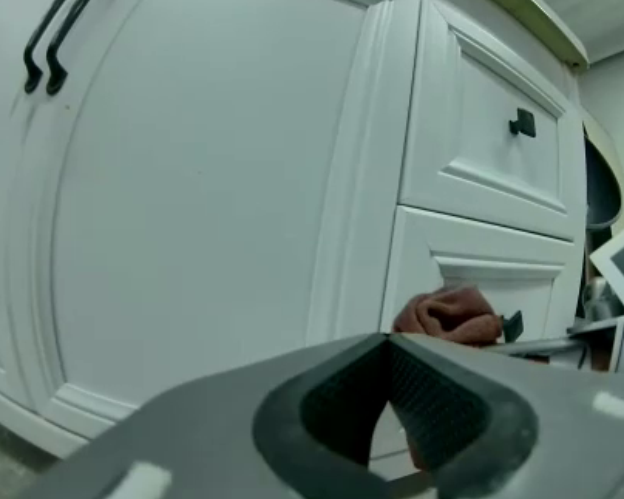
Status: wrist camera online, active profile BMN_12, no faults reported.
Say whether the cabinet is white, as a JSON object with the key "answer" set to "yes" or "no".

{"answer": "yes"}

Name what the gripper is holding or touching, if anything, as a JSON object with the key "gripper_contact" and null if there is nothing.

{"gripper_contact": "reddish-brown cloth"}

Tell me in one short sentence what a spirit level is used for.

A spirit level is used to check whether a surface is perfectly horizontal or vertical.

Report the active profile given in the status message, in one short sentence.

The active profile is BMN_12.

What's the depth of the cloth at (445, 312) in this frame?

13.0 centimetres

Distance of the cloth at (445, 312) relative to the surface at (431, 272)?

3.9 centimetres

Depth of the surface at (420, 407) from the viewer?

8.0 centimetres

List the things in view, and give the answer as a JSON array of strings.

["white cabinet door", "white drawers", "black handles", "dark square knobs", "reddish-brown cloth", "gripper"]

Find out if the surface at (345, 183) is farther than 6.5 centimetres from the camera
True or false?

true

